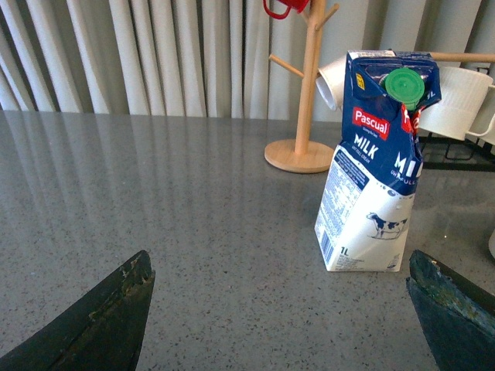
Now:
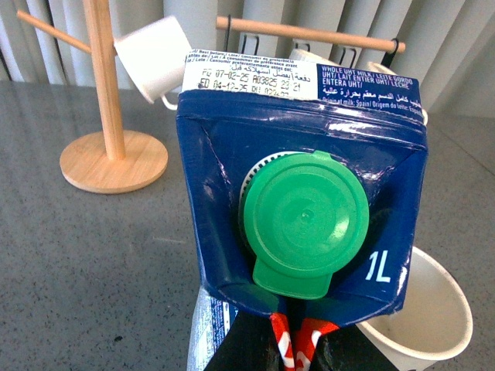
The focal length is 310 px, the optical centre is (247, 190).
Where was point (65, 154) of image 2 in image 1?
[266, 149]
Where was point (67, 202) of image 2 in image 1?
[278, 177]
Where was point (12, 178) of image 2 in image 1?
[237, 164]
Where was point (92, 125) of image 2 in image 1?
[271, 138]
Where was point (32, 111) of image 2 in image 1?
[229, 131]
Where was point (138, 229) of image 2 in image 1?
hidden
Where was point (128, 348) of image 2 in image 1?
hidden
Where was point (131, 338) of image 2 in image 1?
hidden
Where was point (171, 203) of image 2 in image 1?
hidden
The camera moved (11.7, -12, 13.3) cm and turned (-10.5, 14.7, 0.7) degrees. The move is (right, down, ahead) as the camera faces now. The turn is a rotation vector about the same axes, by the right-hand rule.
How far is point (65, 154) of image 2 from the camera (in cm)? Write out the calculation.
Match in image 1: (266, 149)
Lens distortion: small
Corrected for the turn = (266, 149) rotated by (10.5, -14.7, -0.7) degrees = (184, 88)
Shift in x = 184 - 65 = 119 px
Pixels from centre = 184 - 247 = -63 px
Depth = (focal length * move right - pixels from centre * move ahead) / shift = (310 * 11.7 - (-63) * 13.3) / 119 = (3627 - (-837.9)) / 119 = 4464.9 / 119 = 37.5 cm
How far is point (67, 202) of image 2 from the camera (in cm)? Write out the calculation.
Match in image 1: (278, 177)
Lens distortion: small
Corrected for the turn = (278, 177) rotated by (10.5, -14.7, -0.7) degrees = (197, 118)
Shift in x = 197 - 67 = 130 px
Pixels from centre = 197 - 247 = -50 px
Depth = (focal length * move right - pixels from centre * move ahead) / shift = (310 * 11.7 - (-50) * 13.3) / 130 = (3627 - (-665)) / 130 = 4292 / 130 = 33.0 cm
